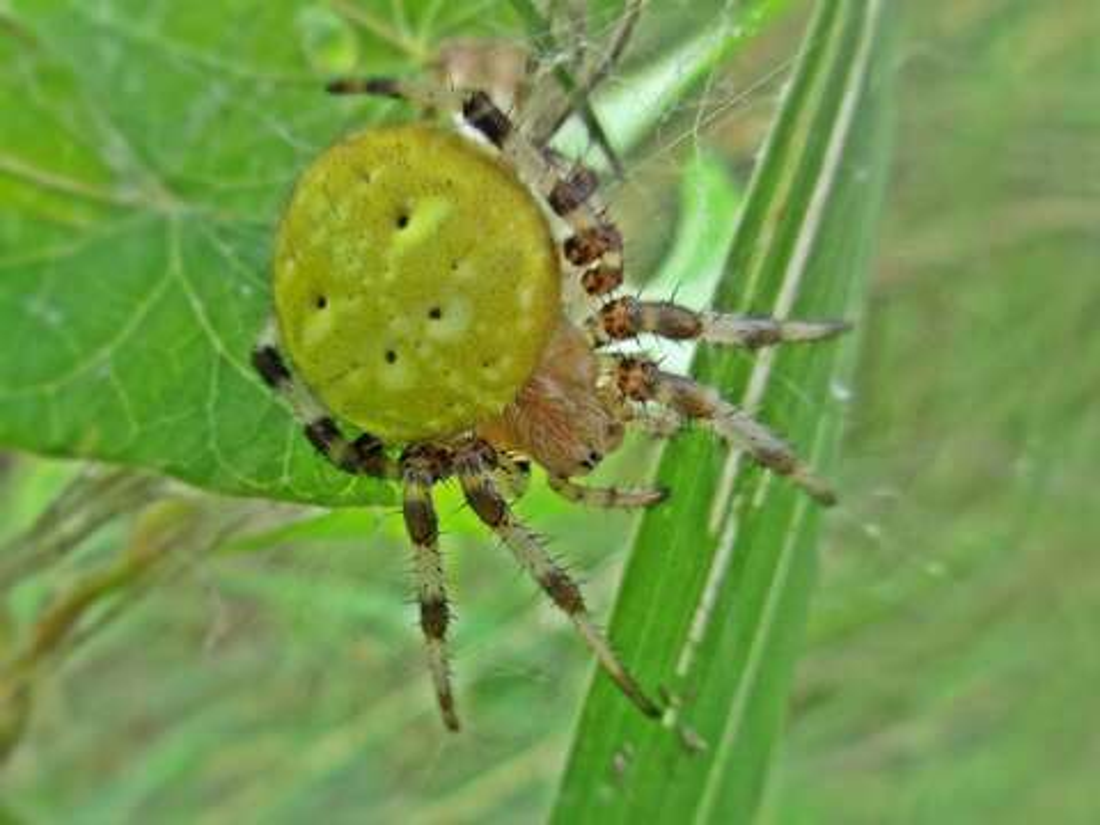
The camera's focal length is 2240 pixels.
### Let me check the distance from the surface at [674, 122] to the orb weaver spider at [482, 335].
approximately 12 millimeters

### Let me check the distance from the surface at [383, 159] to the surface at [473, 14].
approximately 13 millimeters

### camera to the surface at [839, 310] distance pls
approximately 94 millimeters

### How far does the orb weaver spider at [482, 335] lie from the point of view of this shot?
approximately 90 millimeters

### depth of the surface at [473, 14]
approximately 97 millimeters

### If I'm looking through this camera, how far away is the surface at [674, 122]?
approximately 85 millimeters

### Tell me how far into the scene the surface at [383, 159] sits, measured from the camera.
approximately 87 millimeters

